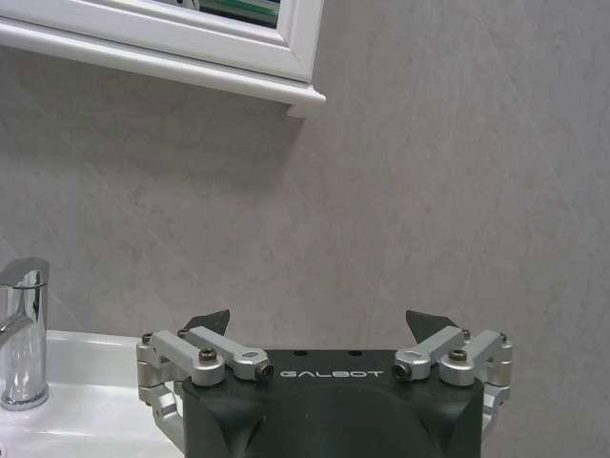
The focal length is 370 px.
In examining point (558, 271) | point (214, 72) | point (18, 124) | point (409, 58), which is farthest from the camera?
point (558, 271)

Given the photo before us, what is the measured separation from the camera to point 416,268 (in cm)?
62.1

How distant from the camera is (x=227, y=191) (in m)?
0.549

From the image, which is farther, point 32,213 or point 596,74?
point 596,74

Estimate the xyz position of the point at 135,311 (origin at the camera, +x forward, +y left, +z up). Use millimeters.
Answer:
(556, 249, -121)

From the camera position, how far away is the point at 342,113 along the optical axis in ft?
1.829

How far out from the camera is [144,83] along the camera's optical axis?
507 millimetres

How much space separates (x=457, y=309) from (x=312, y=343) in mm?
261

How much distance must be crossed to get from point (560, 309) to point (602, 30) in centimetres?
48.0

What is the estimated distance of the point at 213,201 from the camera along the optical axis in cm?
54.9

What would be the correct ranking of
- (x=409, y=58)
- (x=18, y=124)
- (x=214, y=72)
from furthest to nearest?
(x=409, y=58), (x=18, y=124), (x=214, y=72)

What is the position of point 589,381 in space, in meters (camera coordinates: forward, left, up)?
(0.714, -0.563, -0.292)

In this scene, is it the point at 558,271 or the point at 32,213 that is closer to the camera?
the point at 32,213

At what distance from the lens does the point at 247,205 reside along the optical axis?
55.8cm

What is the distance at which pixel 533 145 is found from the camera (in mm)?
616

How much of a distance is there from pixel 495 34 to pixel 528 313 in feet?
1.576

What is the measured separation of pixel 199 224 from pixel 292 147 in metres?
0.179

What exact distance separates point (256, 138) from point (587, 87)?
560 mm

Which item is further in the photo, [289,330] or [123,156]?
[289,330]

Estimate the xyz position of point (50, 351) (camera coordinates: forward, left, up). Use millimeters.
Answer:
(523, 357, -172)

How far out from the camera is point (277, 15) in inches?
17.31

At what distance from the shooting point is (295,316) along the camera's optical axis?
60.0 centimetres

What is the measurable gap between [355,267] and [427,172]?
19.2cm
